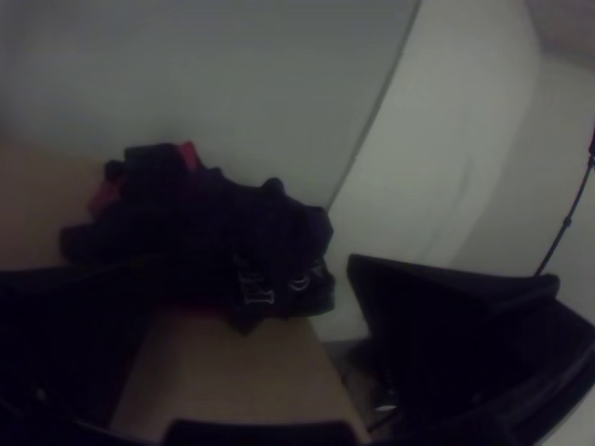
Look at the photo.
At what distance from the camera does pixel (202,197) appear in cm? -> about 28.1 centimetres
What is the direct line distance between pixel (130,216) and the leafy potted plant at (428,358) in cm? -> There isn't a leafy potted plant in this view.
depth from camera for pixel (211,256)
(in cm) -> about 25.6 centimetres
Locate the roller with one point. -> I can't tell, because I don't see any roller.
